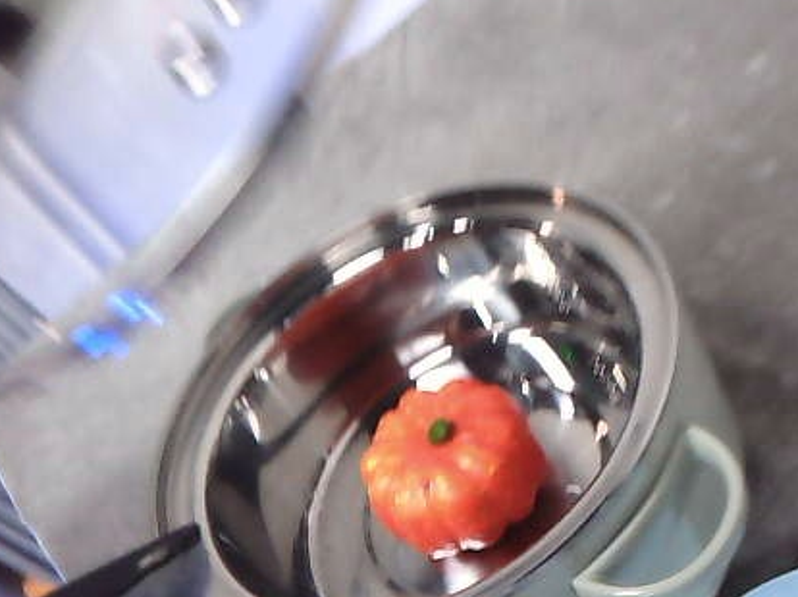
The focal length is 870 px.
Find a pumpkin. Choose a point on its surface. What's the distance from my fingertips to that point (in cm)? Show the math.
Where the fingertips would meet: at (513, 548), depth ≈ 13.4 cm
Pumpkin: at (452, 467), depth ≈ 36.4 cm
Ahead = object depth - fingertip depth = 36.4 - 13.4 = 23.0 cm
Right of the fingertips ≈ -2.6 cm
Down from the fingertips ≈ 1.0 cm
Straight-line distance = sqrt(ahead^2 + right^2 + down^2) = sqrt(23.0^2 + (-2.6)^2 + 1.0^2) = 23.2 cm
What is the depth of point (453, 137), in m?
0.715
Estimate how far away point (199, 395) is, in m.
0.406
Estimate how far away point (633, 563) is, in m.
0.296
